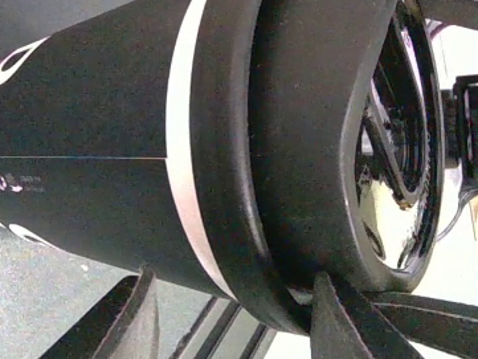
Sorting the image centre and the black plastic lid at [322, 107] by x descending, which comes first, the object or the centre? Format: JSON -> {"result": "the object"}
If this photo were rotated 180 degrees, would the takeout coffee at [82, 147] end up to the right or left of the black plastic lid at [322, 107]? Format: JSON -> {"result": "right"}
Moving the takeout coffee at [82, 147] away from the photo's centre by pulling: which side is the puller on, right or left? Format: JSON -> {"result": "left"}
